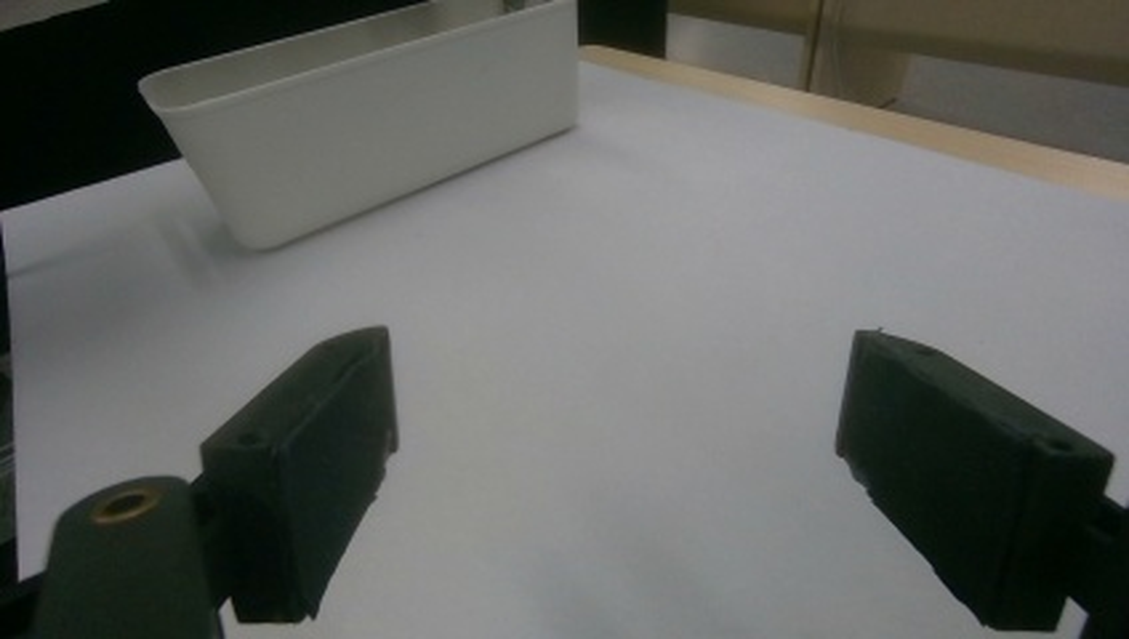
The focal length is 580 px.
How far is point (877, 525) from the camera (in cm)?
19.0
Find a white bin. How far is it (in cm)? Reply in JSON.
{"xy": [323, 121], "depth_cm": 33.7}
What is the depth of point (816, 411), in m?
0.23
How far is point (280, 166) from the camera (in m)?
0.34
